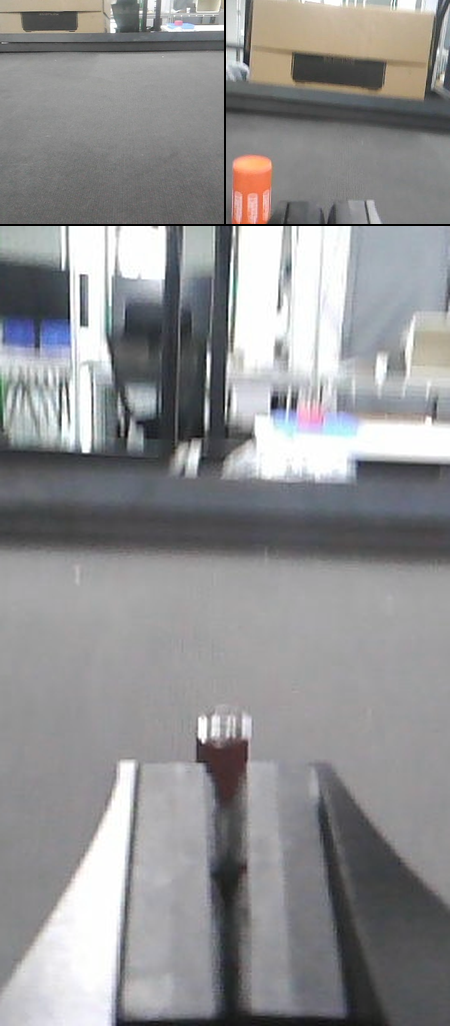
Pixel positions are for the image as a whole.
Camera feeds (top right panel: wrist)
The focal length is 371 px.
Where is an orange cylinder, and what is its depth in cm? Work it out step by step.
Location: (251, 194)
Edge pixels: (232, 195), (270, 196)
Apparent size = √((270 − 232)² + (196 − 195)²) = 38 px
Actual size ≈ 4.2 cm
Depth = focal length × actual size / apparent size = 371 × 4.2 / 38 = 41.0 cm
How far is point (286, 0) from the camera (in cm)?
99.6
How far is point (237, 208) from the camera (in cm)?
41.4
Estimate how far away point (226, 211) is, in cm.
46.8
